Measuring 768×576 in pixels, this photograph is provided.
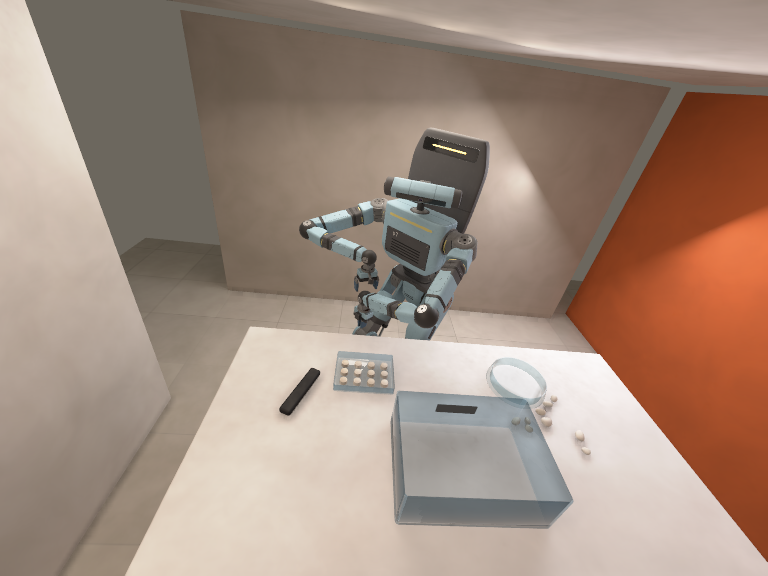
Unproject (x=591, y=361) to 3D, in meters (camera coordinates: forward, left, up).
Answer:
(1.724, -1.115, -0.395)

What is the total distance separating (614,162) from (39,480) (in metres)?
3.910

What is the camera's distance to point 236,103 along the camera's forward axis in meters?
2.318

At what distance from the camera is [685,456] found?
2.215m

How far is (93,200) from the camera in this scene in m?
1.383

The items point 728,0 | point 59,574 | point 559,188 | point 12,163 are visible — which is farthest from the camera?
point 559,188

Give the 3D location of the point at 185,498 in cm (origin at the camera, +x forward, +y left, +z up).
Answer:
(96.8, 59.9, -63.5)

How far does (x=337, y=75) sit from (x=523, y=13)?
5.094 ft

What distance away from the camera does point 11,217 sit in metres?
1.066

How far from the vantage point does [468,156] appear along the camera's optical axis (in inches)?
59.41

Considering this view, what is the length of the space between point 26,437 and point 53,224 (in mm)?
796

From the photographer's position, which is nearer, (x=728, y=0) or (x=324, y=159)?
(x=728, y=0)

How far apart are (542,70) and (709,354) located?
2.229m

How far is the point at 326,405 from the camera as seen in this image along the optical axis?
129.6 centimetres

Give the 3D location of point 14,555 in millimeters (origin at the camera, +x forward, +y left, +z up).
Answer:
(1181, 1361, -985)

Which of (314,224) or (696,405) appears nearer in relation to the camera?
(314,224)

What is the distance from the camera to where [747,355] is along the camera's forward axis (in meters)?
1.921

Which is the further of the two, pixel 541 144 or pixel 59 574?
pixel 541 144

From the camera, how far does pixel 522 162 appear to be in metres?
2.587

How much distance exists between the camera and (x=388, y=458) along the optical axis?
1.147 m

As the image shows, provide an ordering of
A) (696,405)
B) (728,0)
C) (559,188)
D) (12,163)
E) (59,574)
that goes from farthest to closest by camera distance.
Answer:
(559,188) → (696,405) → (59,574) → (12,163) → (728,0)

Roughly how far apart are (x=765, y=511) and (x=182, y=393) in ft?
11.632

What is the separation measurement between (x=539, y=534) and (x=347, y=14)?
2.232 m
